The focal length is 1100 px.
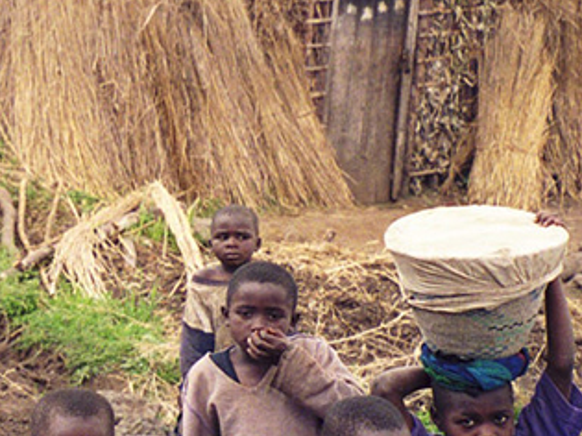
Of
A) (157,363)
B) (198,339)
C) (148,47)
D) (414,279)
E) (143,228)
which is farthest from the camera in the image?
(148,47)

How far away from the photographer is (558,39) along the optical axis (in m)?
10.9

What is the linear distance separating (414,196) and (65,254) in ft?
16.4

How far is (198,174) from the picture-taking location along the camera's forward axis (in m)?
9.34

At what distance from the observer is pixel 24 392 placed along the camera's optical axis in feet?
17.2

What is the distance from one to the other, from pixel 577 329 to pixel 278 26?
16.0ft

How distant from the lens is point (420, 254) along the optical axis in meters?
2.30

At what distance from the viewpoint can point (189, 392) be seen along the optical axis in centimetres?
278

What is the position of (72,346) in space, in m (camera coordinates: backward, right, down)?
(-5.64, -1.13, 0.67)

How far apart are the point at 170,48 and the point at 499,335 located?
291 inches

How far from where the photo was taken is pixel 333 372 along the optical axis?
2.69 m

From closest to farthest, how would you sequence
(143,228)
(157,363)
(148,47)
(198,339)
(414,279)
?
1. (414,279)
2. (198,339)
3. (157,363)
4. (143,228)
5. (148,47)

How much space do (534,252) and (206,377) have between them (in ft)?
3.06

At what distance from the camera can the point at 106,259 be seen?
6.97m

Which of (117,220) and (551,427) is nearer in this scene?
(551,427)

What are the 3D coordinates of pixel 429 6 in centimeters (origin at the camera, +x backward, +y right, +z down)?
(-1065, 133, -203)

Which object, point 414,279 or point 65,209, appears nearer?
point 414,279

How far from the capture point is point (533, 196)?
10506 millimetres

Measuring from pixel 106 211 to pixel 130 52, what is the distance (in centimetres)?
215

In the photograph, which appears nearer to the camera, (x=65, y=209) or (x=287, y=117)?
(x=65, y=209)

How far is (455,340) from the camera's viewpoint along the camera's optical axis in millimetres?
2350

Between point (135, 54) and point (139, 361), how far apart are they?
442 centimetres

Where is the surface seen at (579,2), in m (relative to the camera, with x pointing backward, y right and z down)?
(-10.86, 2.82, -2.10)
